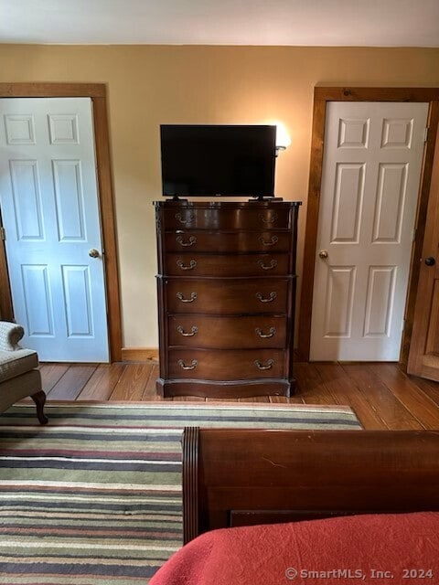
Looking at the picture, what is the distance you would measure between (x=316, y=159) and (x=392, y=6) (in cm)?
95

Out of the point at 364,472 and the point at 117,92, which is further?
the point at 117,92

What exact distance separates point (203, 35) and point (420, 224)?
2.07 m

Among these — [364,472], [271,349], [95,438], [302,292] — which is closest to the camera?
[364,472]

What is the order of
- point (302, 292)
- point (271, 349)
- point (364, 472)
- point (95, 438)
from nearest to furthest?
point (364, 472) → point (95, 438) → point (271, 349) → point (302, 292)

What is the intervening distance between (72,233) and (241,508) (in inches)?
98.9

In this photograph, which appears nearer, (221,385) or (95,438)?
(95,438)

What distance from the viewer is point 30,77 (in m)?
2.61

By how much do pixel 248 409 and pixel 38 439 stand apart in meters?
1.26

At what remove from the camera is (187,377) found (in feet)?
8.34

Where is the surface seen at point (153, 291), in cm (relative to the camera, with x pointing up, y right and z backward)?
(1, -54, -298)

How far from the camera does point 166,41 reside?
8.28 ft

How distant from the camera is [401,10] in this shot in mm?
2062

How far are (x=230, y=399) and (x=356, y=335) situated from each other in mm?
1259

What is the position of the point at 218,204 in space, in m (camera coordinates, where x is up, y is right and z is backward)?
(0.53, -0.01, -2.22)

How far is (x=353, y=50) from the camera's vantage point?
8.50ft

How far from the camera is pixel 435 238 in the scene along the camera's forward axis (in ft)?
8.70

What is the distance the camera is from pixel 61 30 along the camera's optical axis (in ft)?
7.77

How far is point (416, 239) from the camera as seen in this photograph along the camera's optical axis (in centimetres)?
286

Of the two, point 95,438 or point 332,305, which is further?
point 332,305

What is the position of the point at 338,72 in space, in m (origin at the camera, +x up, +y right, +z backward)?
(1.57, 0.85, -2.62)

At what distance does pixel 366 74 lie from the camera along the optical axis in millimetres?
2627

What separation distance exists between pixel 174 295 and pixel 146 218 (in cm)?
79
